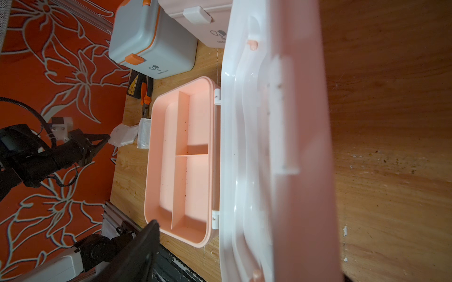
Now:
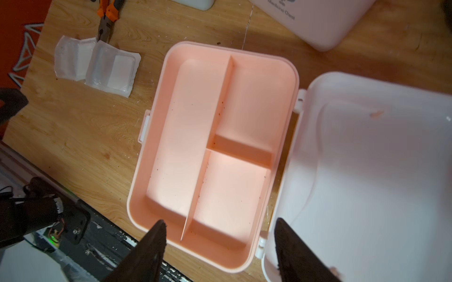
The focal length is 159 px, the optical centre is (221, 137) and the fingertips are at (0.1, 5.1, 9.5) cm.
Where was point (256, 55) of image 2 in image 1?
[190, 82]
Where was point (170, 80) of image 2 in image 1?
[159, 122]
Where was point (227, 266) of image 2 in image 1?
[198, 242]
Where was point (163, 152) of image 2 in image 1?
[164, 171]
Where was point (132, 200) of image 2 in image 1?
[147, 208]
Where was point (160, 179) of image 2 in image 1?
[165, 190]
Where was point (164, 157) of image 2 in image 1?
[164, 174]
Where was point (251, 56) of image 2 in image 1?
[187, 84]
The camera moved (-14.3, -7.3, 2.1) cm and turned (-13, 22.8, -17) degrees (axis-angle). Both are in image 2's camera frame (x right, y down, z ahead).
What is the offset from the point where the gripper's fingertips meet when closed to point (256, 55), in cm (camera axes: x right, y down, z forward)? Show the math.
In image 1: (190, 82)
Lens distortion: small
Without the rotation = (190, 82) rotated by (13, -22.8, 17) degrees = (137, 3)
Disparity in x = 137 - 256 = -119 px
Pixels from centre = 137 - 221 = -84 px
Depth = (focal length * move right - pixels from centre * move ahead) / disparity = (159 * (-14.3) - (-84) * 2.1) / (-119) = (-2273.7 - (-176.4)) / (-119) = -2097.3 / (-119) = 17.6 cm
Right of the camera ≈ 3.9 cm
Down from the camera ≈ -8.5 cm
From the fingertips = (right, down, depth) - fingertips = (3.9, -8.5, 17.6) - (0.1, 5.1, 9.5) = (3.8, -13.6, 8.1) cm
Between the fingers? no
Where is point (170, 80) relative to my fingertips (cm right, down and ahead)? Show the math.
In image 1: (159, 122)
Lens distortion: small
Without the rotation = (159, 122) rotated by (13, -22.8, 17) degrees = (76, 37)
Disparity in x = 76 - 170 = -94 px
Pixels from centre = 76 - 221 = -145 px
Depth = (focal length * move right - pixels from centre * move ahead) / disparity = (159 * (-14.3) - (-145) * 2.1) / (-94) = (-2273.7 - (-304.5)) / (-94) = -1969.2 / (-94) = 20.9 cm
Right of the camera ≈ -6.8 cm
Down from the camera ≈ -7.0 cm
From the fingertips = (right, down, depth) - fingertips = (-6.8, -7.0, 20.9) - (0.1, 5.1, 9.5) = (-6.9, -12.1, 11.4) cm
Between the fingers? no
